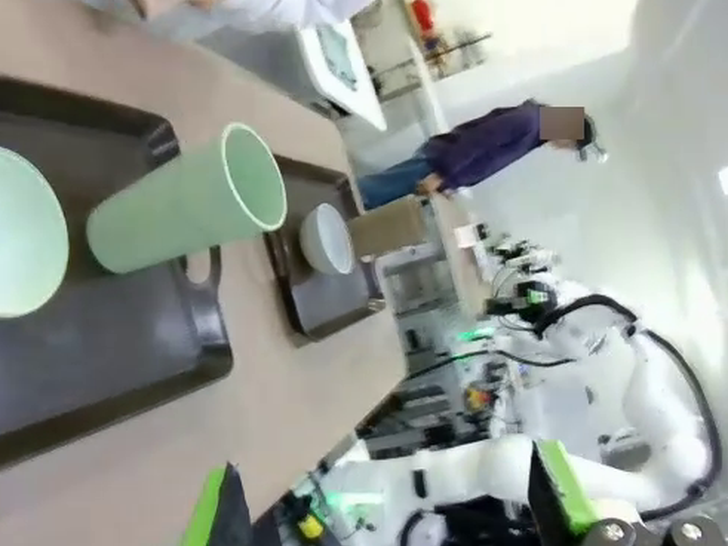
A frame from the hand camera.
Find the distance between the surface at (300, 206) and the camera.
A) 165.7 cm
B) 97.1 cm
B)
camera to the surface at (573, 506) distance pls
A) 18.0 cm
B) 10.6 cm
B)
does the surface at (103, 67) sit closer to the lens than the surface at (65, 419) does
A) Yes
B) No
B)
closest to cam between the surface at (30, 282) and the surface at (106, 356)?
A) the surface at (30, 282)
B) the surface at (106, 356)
A)
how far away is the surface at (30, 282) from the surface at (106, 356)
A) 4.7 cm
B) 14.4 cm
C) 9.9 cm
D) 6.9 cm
B)
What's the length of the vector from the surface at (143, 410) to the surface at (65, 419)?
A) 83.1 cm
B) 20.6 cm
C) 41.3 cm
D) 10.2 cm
D)
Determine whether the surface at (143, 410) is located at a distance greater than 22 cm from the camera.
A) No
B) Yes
B)
